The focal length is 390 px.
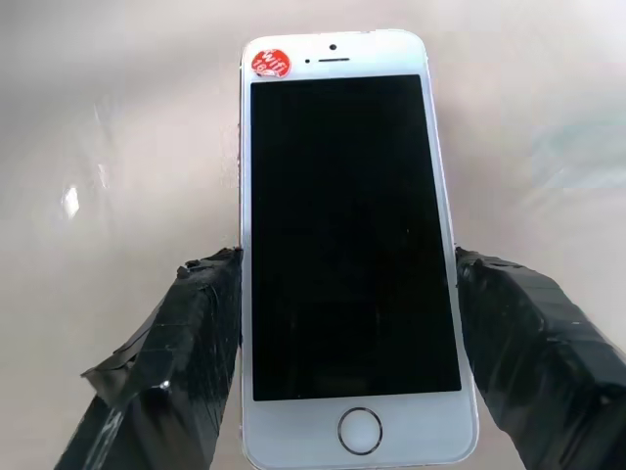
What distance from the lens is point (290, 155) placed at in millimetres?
108

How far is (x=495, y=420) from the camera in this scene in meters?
0.08

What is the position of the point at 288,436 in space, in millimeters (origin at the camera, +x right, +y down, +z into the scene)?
(-5, 46, 88)

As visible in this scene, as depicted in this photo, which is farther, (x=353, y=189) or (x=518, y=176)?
(x=518, y=176)

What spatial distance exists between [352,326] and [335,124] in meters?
0.06

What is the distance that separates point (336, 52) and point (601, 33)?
112 millimetres

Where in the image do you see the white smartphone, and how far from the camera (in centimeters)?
[347, 246], 9.9 centimeters

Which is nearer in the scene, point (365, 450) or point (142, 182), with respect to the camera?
point (365, 450)

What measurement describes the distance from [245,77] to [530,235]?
0.10 metres

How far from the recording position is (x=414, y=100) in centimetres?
11.2

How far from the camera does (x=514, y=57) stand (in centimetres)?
14.7

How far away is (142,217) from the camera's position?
135 millimetres

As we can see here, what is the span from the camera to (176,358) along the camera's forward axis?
58 millimetres

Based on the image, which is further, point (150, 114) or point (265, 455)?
point (150, 114)

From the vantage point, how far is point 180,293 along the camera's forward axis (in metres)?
0.07

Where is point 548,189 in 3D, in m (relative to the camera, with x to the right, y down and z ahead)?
(0.081, -0.015, 0.129)

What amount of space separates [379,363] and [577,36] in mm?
151

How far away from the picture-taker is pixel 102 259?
130 millimetres
